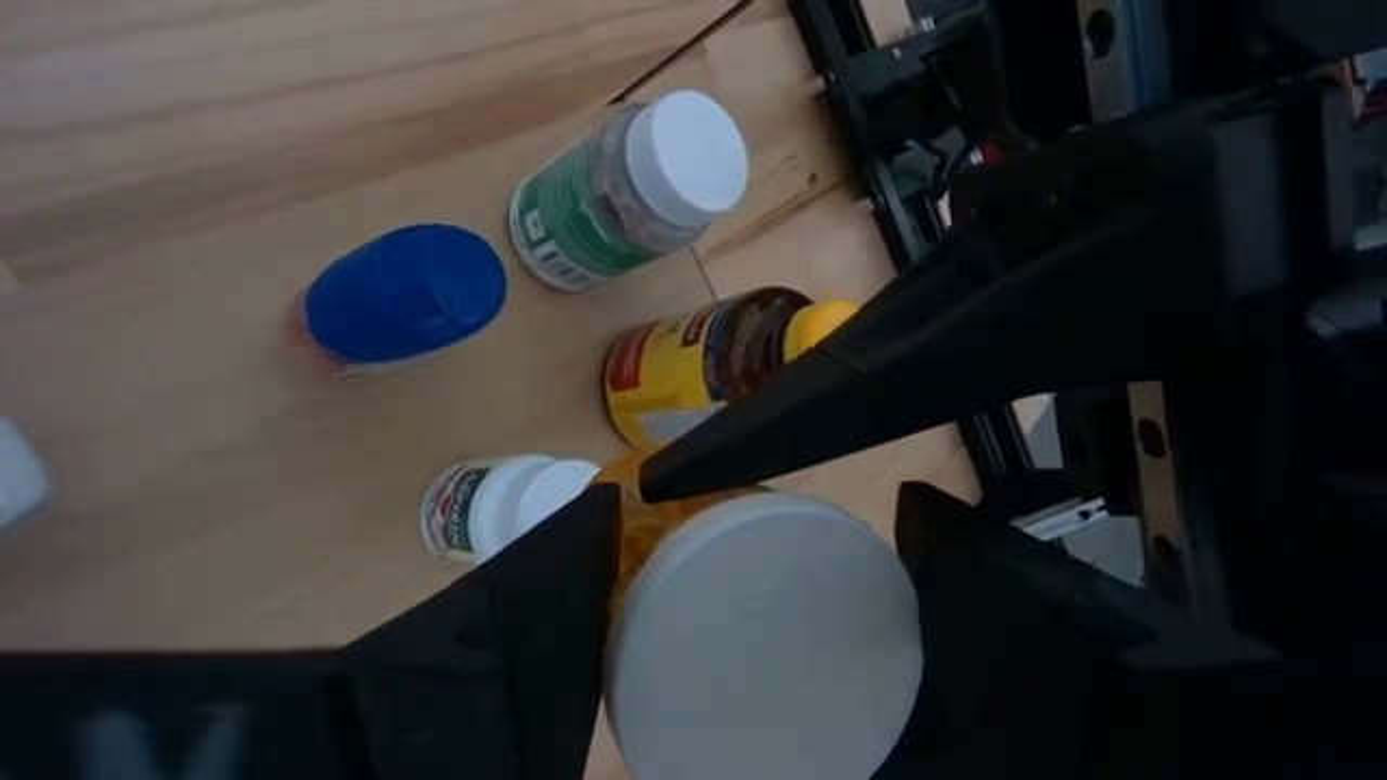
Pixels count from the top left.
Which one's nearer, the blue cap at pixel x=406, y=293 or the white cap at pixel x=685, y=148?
The blue cap
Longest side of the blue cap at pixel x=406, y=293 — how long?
63mm
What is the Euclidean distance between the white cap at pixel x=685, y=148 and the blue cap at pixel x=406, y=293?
118mm
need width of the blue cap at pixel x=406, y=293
39mm
